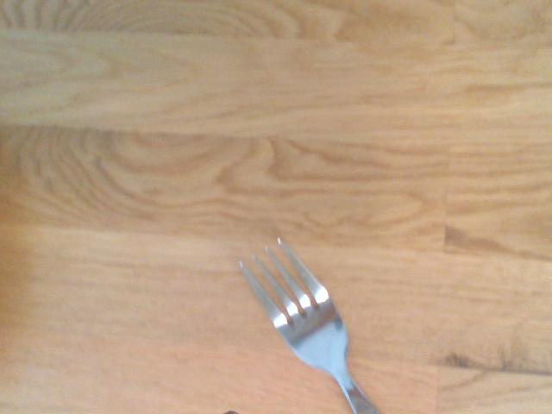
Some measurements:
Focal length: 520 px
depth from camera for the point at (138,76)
Roughly 25.5 cm

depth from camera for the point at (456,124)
Roughly 24.1 cm

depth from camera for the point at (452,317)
Roughly 23.2 cm

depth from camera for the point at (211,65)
Roughly 25.3 cm

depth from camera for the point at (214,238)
Roughly 24.3 cm

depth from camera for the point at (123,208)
Roughly 24.8 cm

